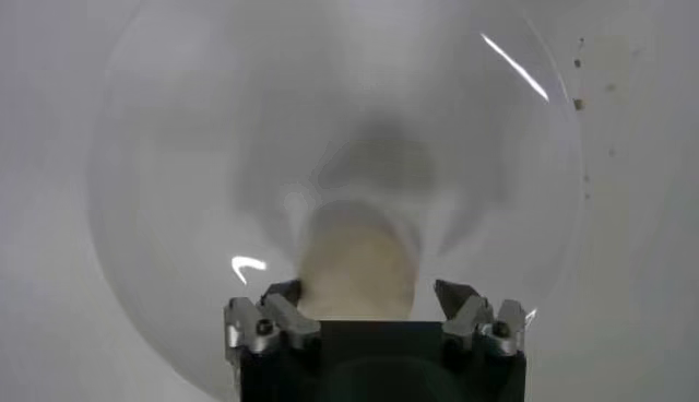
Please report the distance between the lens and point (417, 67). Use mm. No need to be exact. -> 241 millimeters.
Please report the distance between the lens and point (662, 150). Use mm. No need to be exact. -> 271 millimeters.
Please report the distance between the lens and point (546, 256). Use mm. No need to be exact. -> 249 millimeters.
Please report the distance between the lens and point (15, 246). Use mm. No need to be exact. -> 230 millimeters.
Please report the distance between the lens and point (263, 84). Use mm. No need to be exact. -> 235 millimeters.
